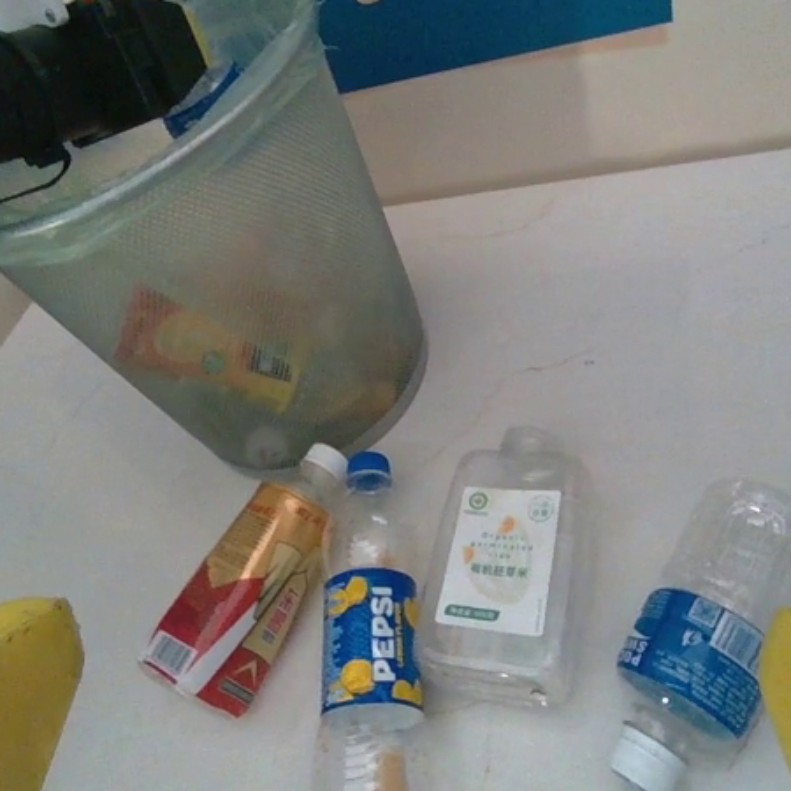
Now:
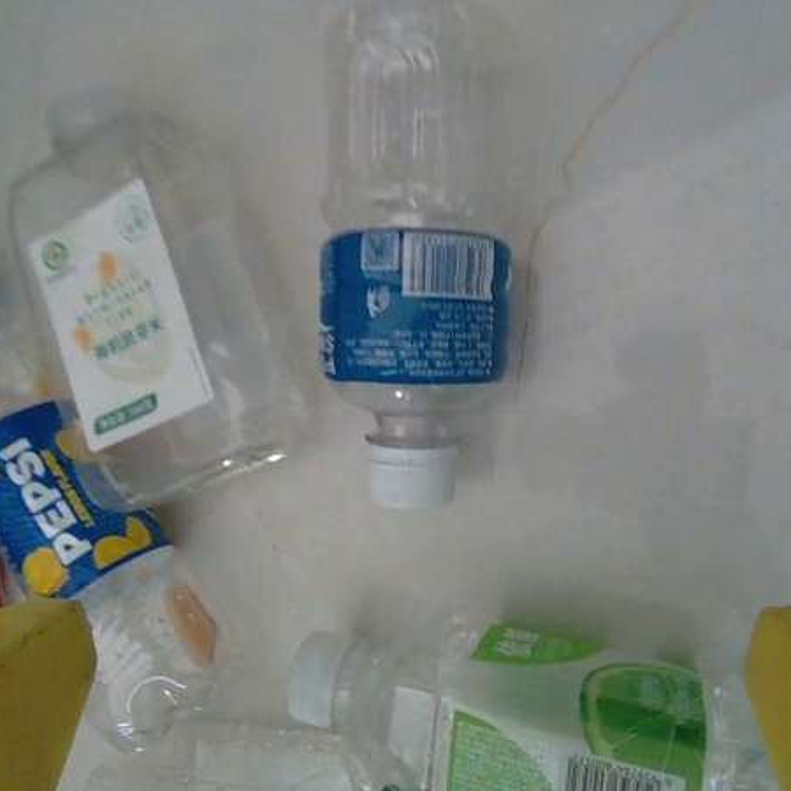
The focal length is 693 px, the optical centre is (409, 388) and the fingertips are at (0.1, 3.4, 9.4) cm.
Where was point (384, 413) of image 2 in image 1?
[644, 710]
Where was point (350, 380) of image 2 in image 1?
[646, 675]
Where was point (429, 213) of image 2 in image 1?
[741, 608]
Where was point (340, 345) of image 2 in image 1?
[650, 650]
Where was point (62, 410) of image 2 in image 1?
[420, 586]
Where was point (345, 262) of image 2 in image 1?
[677, 606]
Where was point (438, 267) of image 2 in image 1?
[737, 642]
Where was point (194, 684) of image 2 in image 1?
out of view
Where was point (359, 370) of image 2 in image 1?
[658, 672]
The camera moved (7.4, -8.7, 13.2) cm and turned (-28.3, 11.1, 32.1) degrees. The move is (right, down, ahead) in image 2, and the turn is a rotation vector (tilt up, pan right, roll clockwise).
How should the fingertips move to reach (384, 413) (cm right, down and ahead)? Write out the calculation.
Match in image 1: (644, 710)
Lens distortion: small
With the camera's turn undone = (644, 710) rotated by (28.3, -11.1, -32.1) degrees = (527, 238)
Shift in y = 238 - 413 = -175 px
Pixels from centre = 238 - 388 = -150 px
Depth = (focal length * move down - pixels from centre * move ahead) / shift = (693 * (-8.7) - (-150) * 13.2) / (-175) = (-6029.1 - (-1980)) / (-175) = -4049.1 / (-175) = 23.1 cm
Right of the camera = (x - centre x) * depth / focal length = (384 - 409) * 23.1 / 693 = -0.8 cm
Down from the camera = (y - centre y) * depth / focal length = (413 - 388) * 23.1 / 693 = 0.8 cm
From the fingertips = (right, down, depth) - fingertips = (-0.8, 0.8, 23.1) - (0.1, 3.4, 9.4) = (-0.9, -2.6, 13.7) cm
Would the fingertips close on that exact spot? no
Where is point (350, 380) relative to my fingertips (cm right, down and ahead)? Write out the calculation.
Match in image 1: (646, 675)
Lens distortion: small
With the camera's turn undone = (646, 675) rotated by (28.3, -11.1, -32.1) degrees = (517, 210)
Shift in y = 210 - 380 = -170 px
Pixels from centre = 210 - 388 = -178 px
Depth = (focal length * move down - pixels from centre * move ahead) / shift = (693 * (-8.7) - (-178) * 13.2) / (-170) = (-6029.1 - (-2349.6)) / (-170) = -3679.5 / (-170) = 21.6 cm
Right of the camera = (x - centre x) * depth / focal length = (350 - 409) * 21.6 / 693 = -1.8 cm
Down from the camera = (y - centre y) * depth / focal length = (380 - 388) * 21.6 / 693 = -0.2 cm
From the fingertips = (right, down, depth) - fingertips = (-1.8, -0.2, 21.6) - (0.1, 3.4, 9.4) = (-1.9, -3.6, 12.2) cm
Would the fingertips close on that exact spot? no
